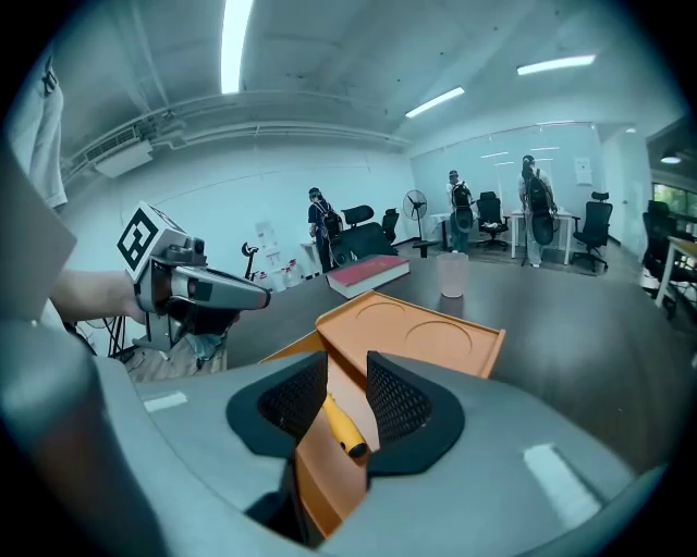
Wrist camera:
Tell me how far into the scene the spot at pixel (335, 138) sits, measured from the camera. -> 2.99 m
Find the depth of the spot at pixel (321, 122). -> 2.29 m
I'd like the distance from the camera to the spot at pixel (426, 161). -> 3.49 m
